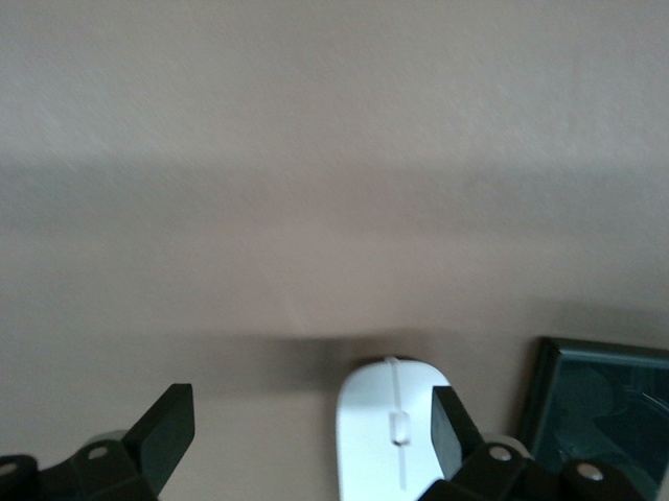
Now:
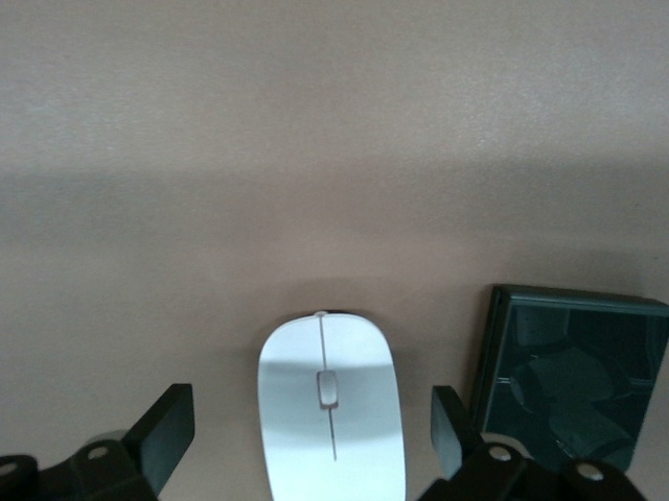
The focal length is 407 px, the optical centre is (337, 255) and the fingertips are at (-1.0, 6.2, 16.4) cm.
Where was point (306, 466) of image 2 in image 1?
[378, 494]
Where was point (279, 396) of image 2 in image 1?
[356, 432]
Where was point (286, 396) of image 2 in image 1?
[363, 433]
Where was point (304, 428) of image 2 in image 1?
[378, 461]
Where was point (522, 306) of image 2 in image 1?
[570, 360]
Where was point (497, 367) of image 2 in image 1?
[544, 413]
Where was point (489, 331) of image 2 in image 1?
[537, 378]
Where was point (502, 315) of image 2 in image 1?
[550, 366]
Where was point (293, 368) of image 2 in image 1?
[369, 409]
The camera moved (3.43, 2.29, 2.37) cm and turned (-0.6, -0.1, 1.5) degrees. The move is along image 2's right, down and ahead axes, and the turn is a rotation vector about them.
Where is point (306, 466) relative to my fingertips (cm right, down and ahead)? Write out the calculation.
Match in image 1: (378, 494)
Lens distortion: small
With the camera's turn undone = (378, 494) rotated by (0.6, 0.1, -1.5) degrees = (385, 487)
Shift in x = 385 - 306 = 79 px
Pixels from centre = 385 - 337 = 48 px
Depth = (focal length * move right - pixels from centre * move ahead) / shift = (407 * 3.43 - 48 * 2.37) / 79 = (1396.01 - 113.76) / 79 = 1282.25 / 79 = 16.2 cm
Right of the camera ≈ -1.3 cm
Down from the camera ≈ 8.5 cm
From the fingertips = (right, down, depth) - fingertips = (-1.3, 8.5, 16.2) - (-1.0, 6.2, 16.4) = (-0.3, 2.3, -0.2) cm
Would the fingertips close on that exact spot? no
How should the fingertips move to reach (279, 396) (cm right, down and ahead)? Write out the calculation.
Match in image 1: (356, 432)
Lens distortion: small
With the camera's turn undone = (356, 432) rotated by (0.6, 0.1, -1.5) degrees = (361, 426)
Shift in x = 361 - 279 = 82 px
Pixels from centre = 361 - 337 = 24 px
Depth = (focal length * move right - pixels from centre * move ahead) / shift = (407 * 3.43 - 24 * 2.37) / 82 = (1396.01 - 56.88) / 82 = 1339.13 / 82 = 16.3 cm
Right of the camera = (x - centre x) * depth / focal length = (279 - 337) * 16.3 / 407 = -2.3 cm
Down from the camera = (y - centre y) * depth / focal length = (396 - 255) * 16.3 / 407 = 5.6 cm
From the fingertips = (right, down, depth) - fingertips = (-2.3, 5.6, 16.3) - (-1.0, 6.2, 16.4) = (-1.3, -0.6, -0.1) cm
Would the fingertips close on that exact spot? yes
